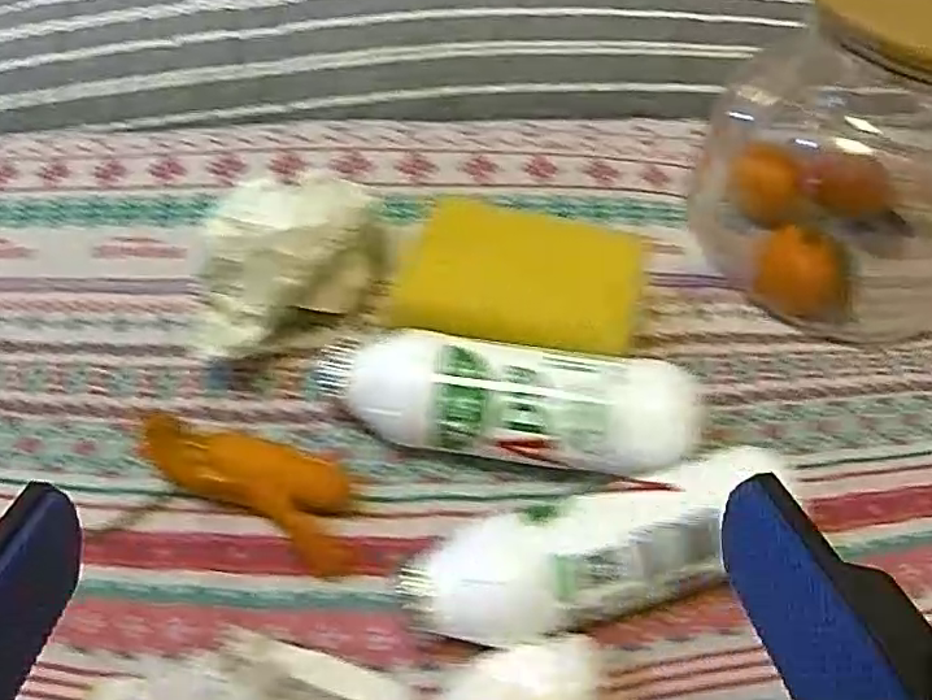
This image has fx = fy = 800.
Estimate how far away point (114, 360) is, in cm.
28.6
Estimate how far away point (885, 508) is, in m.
0.236
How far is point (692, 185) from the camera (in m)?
0.341
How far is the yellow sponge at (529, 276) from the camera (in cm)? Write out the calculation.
Actual size ≈ 8.9 cm
Opposite edges: (396, 257), (644, 293)
Size in the image = √((644 - 396)² + (293 - 257)²) = 251 px
Distance = focal length × actual size / size in the image = 800 × 8.9 / 251 = 28.4 cm
